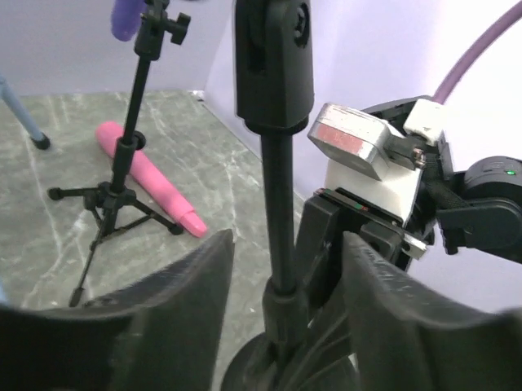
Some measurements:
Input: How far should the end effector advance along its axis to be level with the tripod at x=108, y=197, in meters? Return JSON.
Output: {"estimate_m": 0.158}
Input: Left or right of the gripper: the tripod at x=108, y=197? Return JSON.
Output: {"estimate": "left"}
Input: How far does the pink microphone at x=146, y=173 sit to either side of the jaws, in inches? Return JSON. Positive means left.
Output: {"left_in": 8.9}
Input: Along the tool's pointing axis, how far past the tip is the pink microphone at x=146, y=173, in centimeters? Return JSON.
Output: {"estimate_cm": 27.1}
